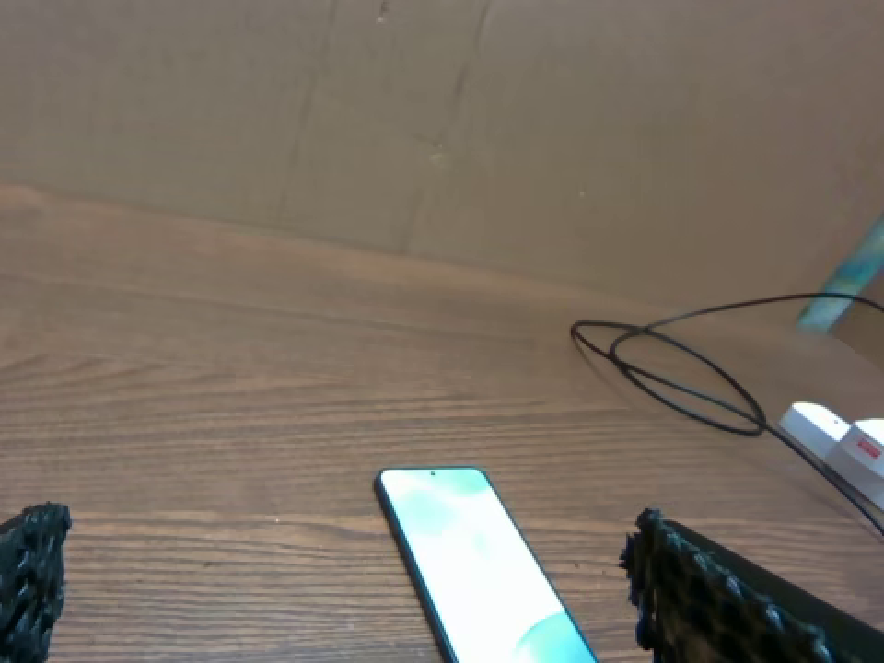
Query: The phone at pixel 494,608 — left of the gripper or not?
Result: Nope.
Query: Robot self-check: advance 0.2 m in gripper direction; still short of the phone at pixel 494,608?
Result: Nope.
